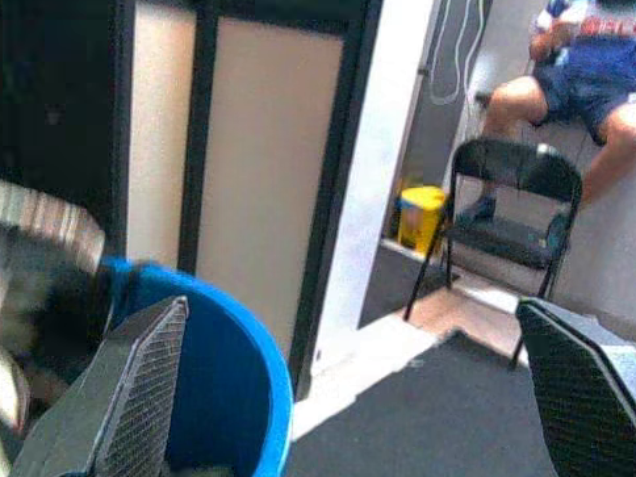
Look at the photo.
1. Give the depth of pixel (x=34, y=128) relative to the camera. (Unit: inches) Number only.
16.9
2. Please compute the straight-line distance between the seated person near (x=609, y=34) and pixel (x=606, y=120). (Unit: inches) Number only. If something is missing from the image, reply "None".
11.5
